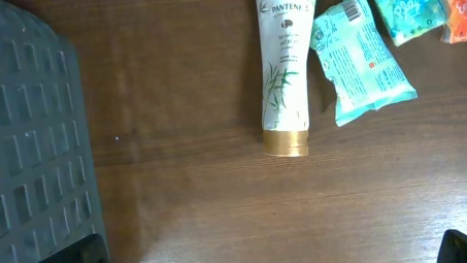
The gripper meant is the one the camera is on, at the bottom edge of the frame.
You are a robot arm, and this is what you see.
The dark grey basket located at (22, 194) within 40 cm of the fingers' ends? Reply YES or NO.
YES.

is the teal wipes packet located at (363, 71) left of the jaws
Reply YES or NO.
NO.

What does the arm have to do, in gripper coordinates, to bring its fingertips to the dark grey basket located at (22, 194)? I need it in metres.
Left: 0.186 m, down: 0.075 m, forward: 0.127 m.

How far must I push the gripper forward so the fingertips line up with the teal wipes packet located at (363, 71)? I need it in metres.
0.250 m.

